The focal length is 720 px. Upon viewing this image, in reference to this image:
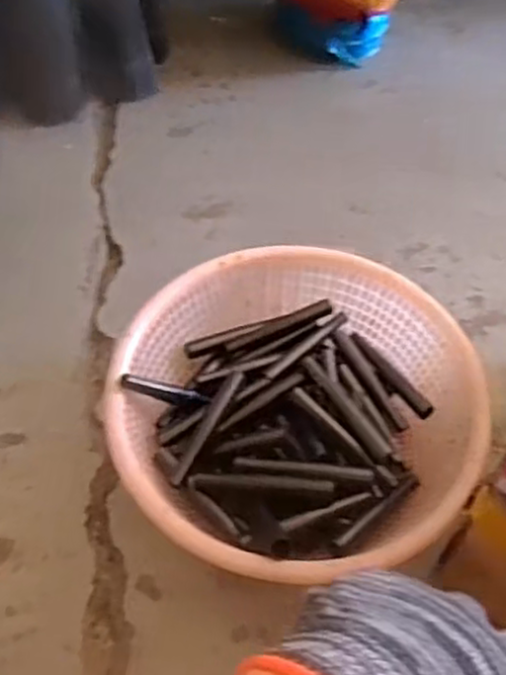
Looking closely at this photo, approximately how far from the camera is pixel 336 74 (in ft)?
4.26

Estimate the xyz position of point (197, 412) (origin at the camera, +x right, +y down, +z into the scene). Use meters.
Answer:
(-0.064, 0.086, 0.834)

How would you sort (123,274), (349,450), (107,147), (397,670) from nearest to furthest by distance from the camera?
1. (397,670)
2. (349,450)
3. (123,274)
4. (107,147)

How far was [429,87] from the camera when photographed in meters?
1.25

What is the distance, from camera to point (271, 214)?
1.12 meters

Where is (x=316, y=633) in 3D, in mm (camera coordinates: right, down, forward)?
(23, 106, 264)

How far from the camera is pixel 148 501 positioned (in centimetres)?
69.6

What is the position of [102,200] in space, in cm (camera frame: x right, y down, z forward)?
(-23.3, -21.2, 110.7)

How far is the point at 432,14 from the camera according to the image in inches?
56.97

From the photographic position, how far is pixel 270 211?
1.12 m

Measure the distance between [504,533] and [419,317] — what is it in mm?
266

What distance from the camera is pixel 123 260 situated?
104.3cm

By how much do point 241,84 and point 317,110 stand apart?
16.0 centimetres

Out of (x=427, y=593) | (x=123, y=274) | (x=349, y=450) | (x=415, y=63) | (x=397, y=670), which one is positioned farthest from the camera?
(x=415, y=63)

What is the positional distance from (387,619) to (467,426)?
543 millimetres

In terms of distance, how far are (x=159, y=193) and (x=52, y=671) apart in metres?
0.69

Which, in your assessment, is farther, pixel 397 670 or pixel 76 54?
pixel 76 54

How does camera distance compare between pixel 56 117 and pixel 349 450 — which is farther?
pixel 56 117

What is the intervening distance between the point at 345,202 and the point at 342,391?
16.22 inches

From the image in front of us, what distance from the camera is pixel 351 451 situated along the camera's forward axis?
828 mm

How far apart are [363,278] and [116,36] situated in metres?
0.64

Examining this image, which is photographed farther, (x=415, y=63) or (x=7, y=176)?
(x=415, y=63)

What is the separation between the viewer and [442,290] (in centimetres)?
101.5
